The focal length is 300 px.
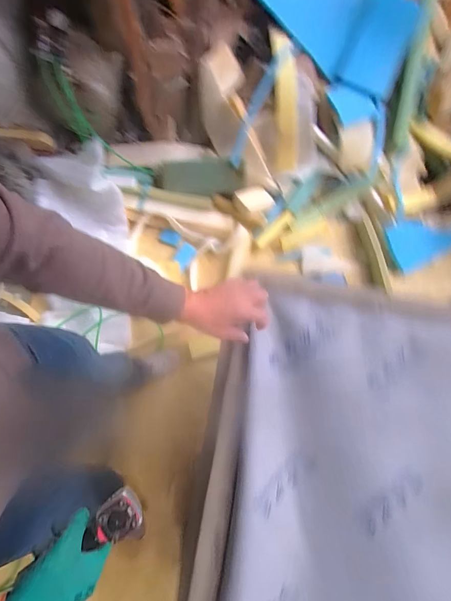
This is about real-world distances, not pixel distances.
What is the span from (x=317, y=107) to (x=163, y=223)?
84.0 cm

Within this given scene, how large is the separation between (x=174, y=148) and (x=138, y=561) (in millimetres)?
1777

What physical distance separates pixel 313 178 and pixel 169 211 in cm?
67.9

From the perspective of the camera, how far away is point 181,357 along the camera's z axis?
1.351 meters

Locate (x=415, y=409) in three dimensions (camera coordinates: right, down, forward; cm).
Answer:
(37.0, 21.4, 58.4)

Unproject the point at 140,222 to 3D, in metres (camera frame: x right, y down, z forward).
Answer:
(-0.406, -0.369, 1.441)

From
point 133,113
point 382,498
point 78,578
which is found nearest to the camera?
point 78,578

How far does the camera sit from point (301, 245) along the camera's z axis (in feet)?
4.783

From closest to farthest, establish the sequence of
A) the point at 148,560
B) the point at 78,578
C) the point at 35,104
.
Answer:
1. the point at 78,578
2. the point at 148,560
3. the point at 35,104

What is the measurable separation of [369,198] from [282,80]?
0.609m

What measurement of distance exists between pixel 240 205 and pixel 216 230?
0.563 feet

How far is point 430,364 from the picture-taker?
586mm

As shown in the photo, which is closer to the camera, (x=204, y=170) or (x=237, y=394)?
(x=237, y=394)

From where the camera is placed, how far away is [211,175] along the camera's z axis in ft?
4.684

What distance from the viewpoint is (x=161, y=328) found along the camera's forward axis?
1296 millimetres

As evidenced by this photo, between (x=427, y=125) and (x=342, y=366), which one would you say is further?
(x=427, y=125)

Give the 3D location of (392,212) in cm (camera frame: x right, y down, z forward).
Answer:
(75.3, -39.4, 139.5)

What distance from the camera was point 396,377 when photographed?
603mm

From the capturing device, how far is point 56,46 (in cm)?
112.8

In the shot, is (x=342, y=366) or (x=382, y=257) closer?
(x=342, y=366)

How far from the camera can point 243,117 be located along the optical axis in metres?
1.361

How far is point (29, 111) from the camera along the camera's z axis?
135.6 cm

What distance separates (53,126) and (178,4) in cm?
88.4
